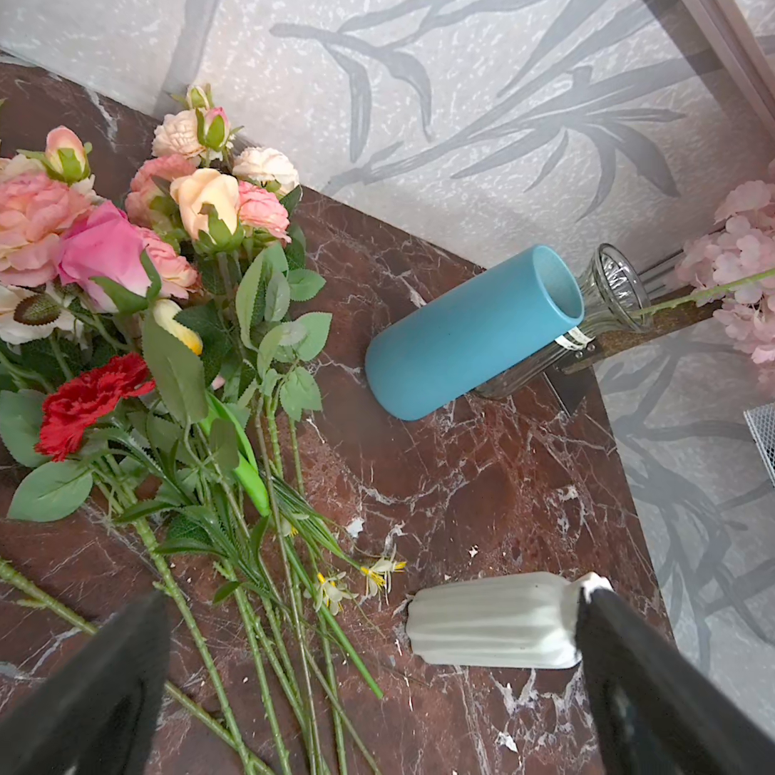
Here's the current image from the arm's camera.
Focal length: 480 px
What's the fingertip-to-target distance if the target is the blue vase? Answer in a sentence.
Answer:
The gap from the gripper tips to the blue vase is around 349 millimetres.
Is the red carnation beyond where the jaws end up after a 80 millimetres advance along their pointing direction? Return a boolean.
Answer:
true
To center the gripper on the red carnation, go left or right? Answer in a sentence.
Answer:
With respect to the fingers, the red carnation is located on the left.
